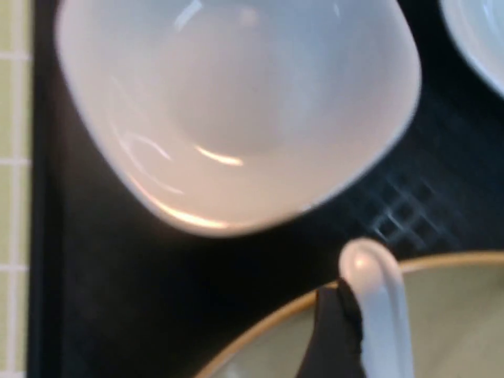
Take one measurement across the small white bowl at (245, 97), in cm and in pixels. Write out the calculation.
Actual span: about 13.2 cm
Opposite edges: (82, 118), (410, 118)
Span in the image = 410 - 82 = 328 px
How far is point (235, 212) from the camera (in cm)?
19.2
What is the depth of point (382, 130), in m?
0.188
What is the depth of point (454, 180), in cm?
21.4
